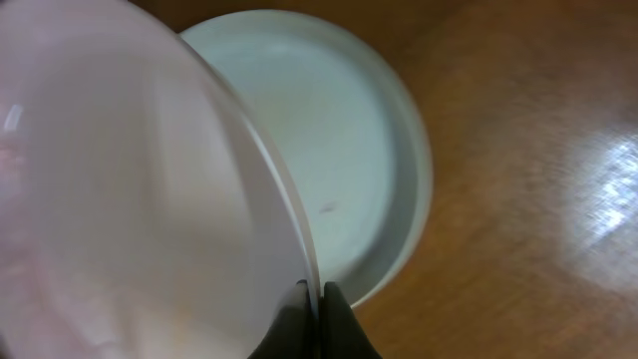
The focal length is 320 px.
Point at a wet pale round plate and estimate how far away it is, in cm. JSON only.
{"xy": [322, 94], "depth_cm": 20.0}
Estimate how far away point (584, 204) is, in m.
0.185
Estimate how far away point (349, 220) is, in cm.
21.0
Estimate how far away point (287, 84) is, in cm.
20.2
